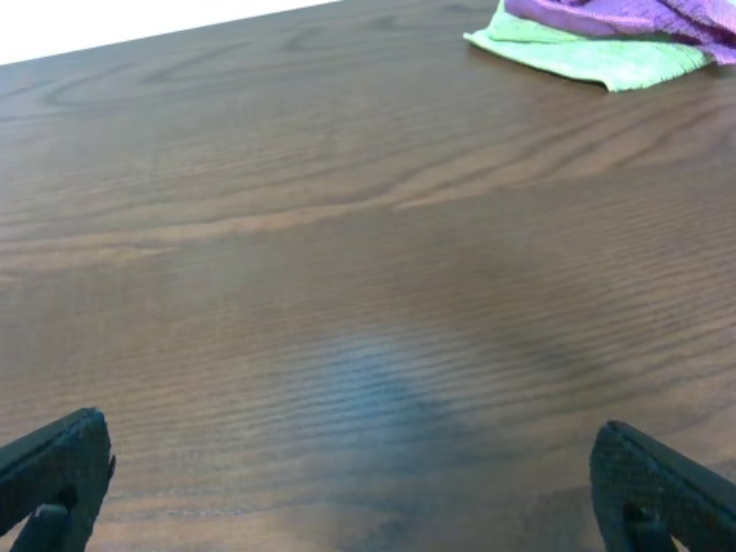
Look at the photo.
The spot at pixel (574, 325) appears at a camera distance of 25.1 cm.
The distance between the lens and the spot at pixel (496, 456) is 21.3 cm.
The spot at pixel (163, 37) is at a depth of 52.9 cm.
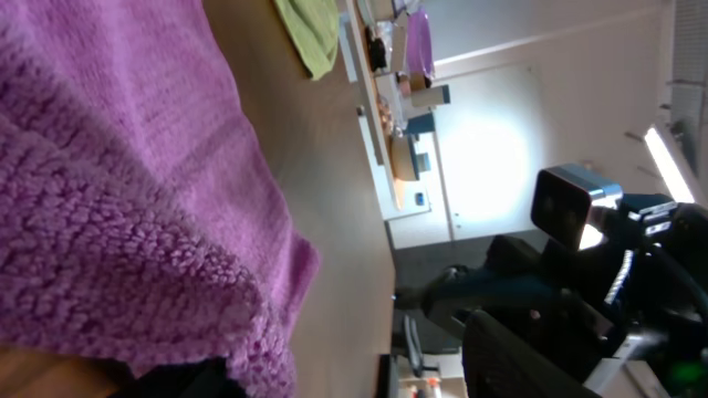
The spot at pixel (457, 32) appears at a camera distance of 320.6 cm.
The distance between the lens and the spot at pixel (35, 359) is 12.0 cm.
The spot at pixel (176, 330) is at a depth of 11.3 cm.
